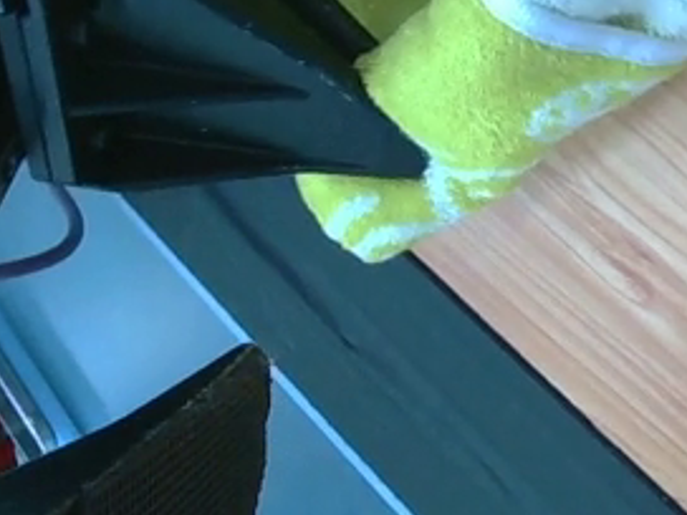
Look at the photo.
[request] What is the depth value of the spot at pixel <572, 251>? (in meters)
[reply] About 0.259 m.
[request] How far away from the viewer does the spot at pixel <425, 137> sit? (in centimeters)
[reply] It's 20.5 cm away.
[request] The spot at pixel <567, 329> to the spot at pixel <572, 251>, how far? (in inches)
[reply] That's roughly 1.1 in.
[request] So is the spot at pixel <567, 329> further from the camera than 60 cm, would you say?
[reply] No.
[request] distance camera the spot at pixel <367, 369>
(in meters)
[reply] I'd say 0.369 m.
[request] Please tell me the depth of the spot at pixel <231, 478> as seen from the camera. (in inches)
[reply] Its depth is about 5.2 in.
